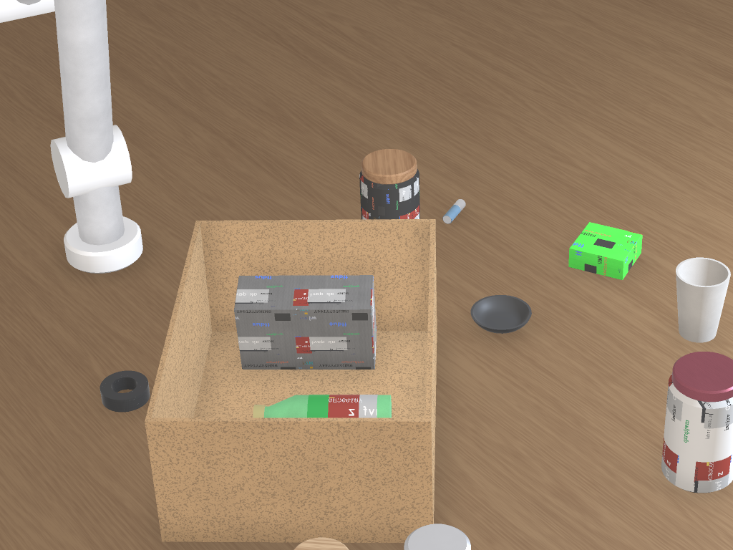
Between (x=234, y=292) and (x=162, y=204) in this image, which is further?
(x=162, y=204)

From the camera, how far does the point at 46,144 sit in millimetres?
2557

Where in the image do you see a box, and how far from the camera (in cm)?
(306, 322), 197.5 cm

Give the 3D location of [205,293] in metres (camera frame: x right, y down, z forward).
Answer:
(-0.206, 0.023, 2.052)

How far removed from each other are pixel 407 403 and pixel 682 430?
35.5 cm

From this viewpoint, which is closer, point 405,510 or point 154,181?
point 405,510

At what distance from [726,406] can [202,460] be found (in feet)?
1.864

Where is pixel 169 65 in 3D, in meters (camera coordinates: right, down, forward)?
(-0.340, -0.361, 2.778)

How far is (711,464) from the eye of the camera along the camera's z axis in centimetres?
178.6

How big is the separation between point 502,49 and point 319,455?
125.7 cm

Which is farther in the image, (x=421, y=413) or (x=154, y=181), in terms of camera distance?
(x=154, y=181)

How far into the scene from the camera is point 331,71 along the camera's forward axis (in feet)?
8.972

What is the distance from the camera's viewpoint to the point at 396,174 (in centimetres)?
214.3

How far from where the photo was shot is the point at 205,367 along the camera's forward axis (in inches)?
80.47

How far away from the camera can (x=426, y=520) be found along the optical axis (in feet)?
5.731

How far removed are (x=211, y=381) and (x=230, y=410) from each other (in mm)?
67

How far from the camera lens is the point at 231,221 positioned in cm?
201.6

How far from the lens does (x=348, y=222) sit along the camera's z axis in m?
2.005
